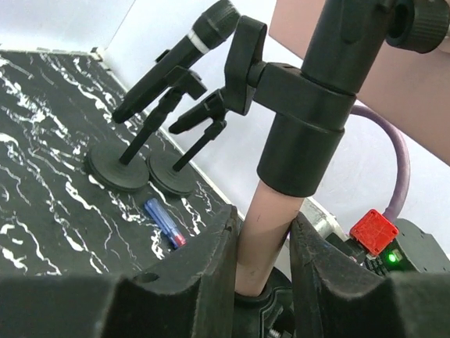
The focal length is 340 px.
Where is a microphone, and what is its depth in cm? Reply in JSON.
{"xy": [213, 26], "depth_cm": 43.4}
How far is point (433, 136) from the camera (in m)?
0.129
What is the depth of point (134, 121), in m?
0.715
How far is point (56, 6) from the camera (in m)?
0.630
